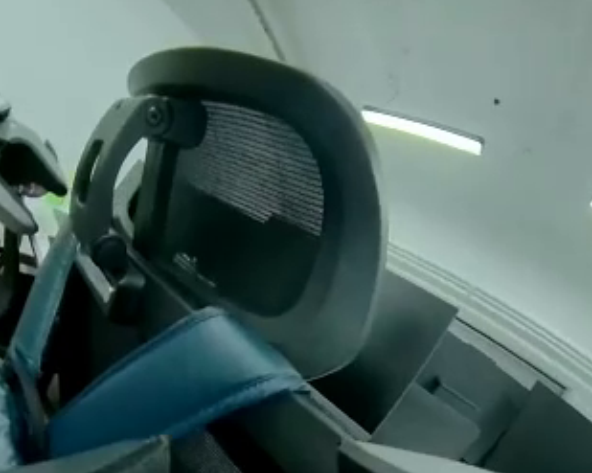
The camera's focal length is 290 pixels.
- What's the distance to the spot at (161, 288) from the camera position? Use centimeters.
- roughly 17.6 centimeters
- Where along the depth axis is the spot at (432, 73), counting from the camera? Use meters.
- roughly 2.520 meters
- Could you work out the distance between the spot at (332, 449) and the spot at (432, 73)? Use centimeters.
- roughly 314.4 centimeters
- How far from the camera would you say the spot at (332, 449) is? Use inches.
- roughly 4.4 inches
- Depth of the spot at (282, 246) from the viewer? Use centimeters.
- roughly 18.3 centimeters
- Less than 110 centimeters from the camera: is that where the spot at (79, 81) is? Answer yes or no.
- no
